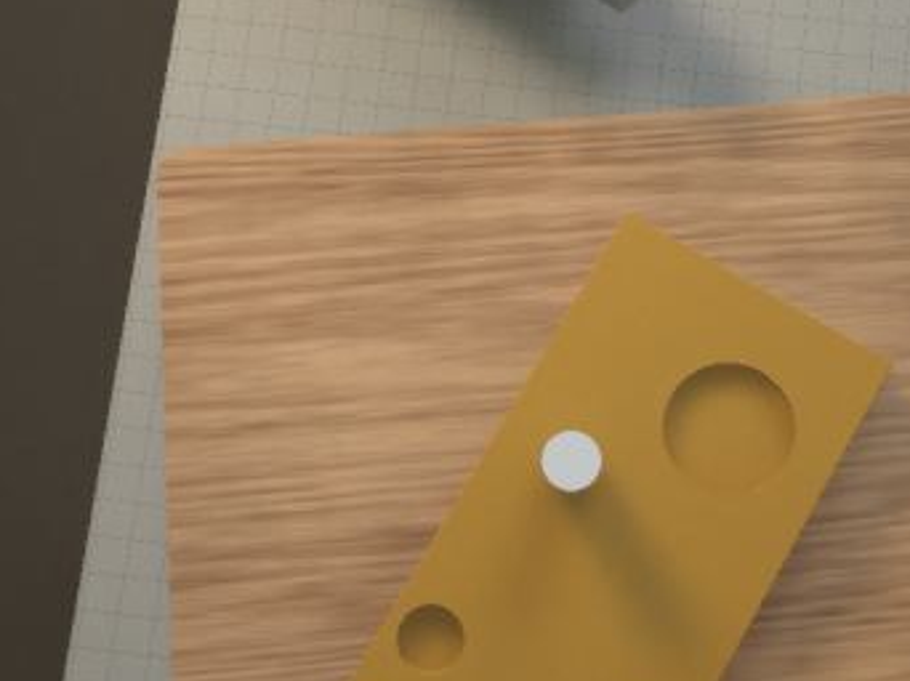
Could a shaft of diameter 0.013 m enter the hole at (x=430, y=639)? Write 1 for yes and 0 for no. 1
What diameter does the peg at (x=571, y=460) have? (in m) Around 0.020 m
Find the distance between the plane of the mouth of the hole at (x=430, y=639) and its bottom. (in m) Around 0.007 m
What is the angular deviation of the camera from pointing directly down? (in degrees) Around 9°
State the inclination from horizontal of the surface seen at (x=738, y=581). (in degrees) Around 0°
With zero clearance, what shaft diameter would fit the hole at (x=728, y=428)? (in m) Around 0.050 m
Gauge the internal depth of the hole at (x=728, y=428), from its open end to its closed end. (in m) Around 0.005 m
